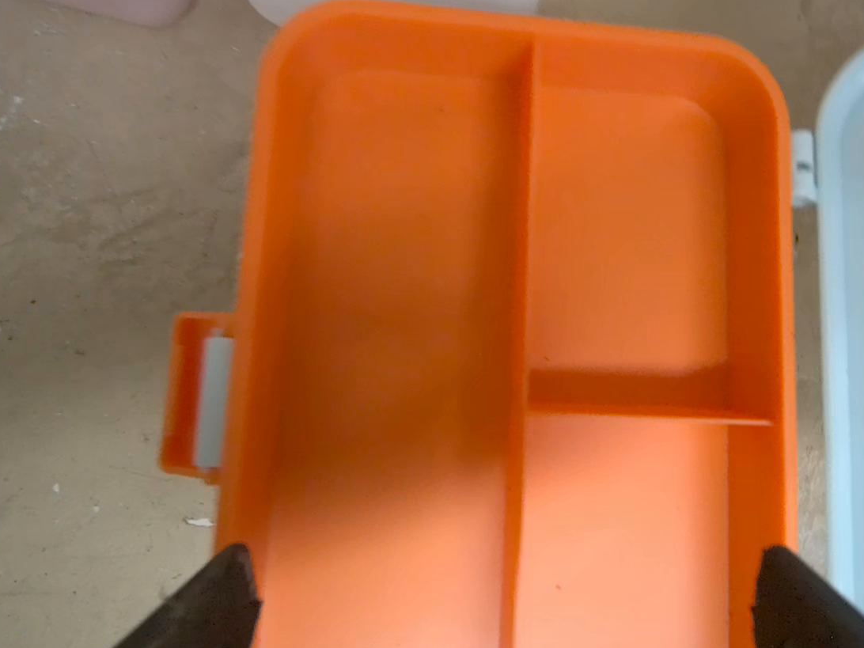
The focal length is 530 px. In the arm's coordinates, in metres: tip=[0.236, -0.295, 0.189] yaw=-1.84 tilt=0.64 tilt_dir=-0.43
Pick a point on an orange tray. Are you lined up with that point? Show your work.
Orange tray: at (505, 479)
Going straight down, the gripper lands at: (478, 489)
Offset right in the image ~ 0.008 m
Offset up in the image ~ 0.003 m
Image right, in the arm's axes = (cos(yaw), sin(yaw)) = (cos(-1.84), sin(-1.84)) = (-0.266, -0.964)
Image up, in the arm's axes = (-sin(yaw), cos(yaw)) = (0.964, -0.266)
Move = offset right * image right + offset up * image up = 0.008 * (-0.266, -0.964) + 0.003 * (0.964, -0.266) = (0.001, -0.009) m
New position = tip + move = (0.236, -0.295) + (0.001, -0.009) = (0.237, -0.304) m
Length of the move = sqrt(0.001**2 + (-0.009)**2) = 0.009 m
Lined up (within 0.02 m)? 0.009 < 0.02, so yes
